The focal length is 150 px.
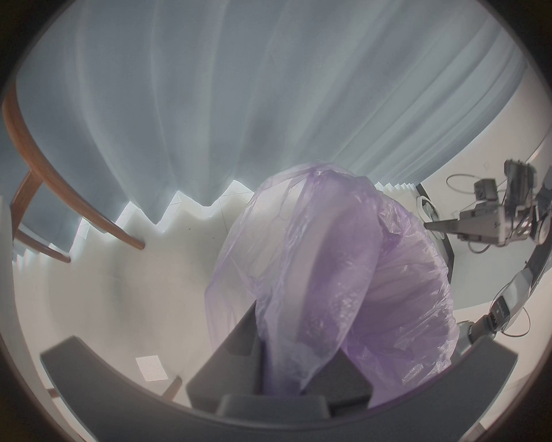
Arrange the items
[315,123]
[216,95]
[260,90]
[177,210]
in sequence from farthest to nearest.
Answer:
[177,210]
[315,123]
[260,90]
[216,95]

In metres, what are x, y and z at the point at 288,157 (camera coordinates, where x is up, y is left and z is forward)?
(0.209, -0.042, 0.467)

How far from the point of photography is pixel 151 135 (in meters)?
0.232

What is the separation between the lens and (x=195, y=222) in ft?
1.565

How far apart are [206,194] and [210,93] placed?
0.944 feet

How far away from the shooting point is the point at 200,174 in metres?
0.376

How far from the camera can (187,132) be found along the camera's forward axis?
0.910 feet

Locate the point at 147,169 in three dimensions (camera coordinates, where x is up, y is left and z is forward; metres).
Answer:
(0.128, 0.316, 0.286)

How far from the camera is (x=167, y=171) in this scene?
35.0 centimetres

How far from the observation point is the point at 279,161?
0.493m

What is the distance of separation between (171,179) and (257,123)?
30.2 centimetres

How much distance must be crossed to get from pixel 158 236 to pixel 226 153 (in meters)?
0.341

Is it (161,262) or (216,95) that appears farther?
(161,262)

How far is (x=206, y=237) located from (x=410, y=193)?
1.929 m

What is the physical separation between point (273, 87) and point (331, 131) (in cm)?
28.4

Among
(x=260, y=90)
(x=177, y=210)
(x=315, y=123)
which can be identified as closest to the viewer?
(x=260, y=90)

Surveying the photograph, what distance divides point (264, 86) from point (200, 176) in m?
0.283

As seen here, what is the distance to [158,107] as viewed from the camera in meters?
0.197

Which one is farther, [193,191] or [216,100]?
[193,191]

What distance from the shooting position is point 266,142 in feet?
1.440

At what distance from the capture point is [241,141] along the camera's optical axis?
389mm

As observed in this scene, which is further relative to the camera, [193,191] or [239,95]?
[193,191]

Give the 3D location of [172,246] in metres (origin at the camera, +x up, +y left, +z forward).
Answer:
(-0.081, 0.331, 0.418)
